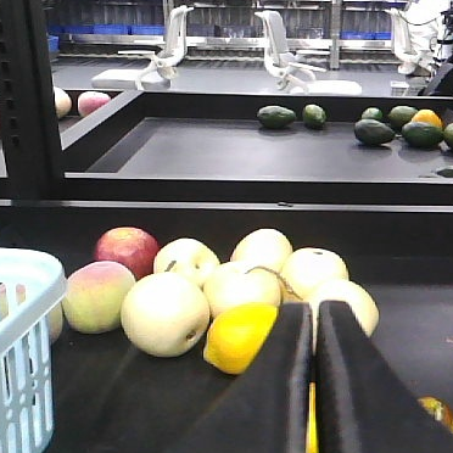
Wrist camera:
**Question:** Looking at the apple at (165, 311), how wide is it in cm? Return JSON.
**Answer:** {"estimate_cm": 7.9}

**Question:** Depth reading at the apple at (165, 311) in cm? Return JSON.
**Answer:** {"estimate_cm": 58.3}

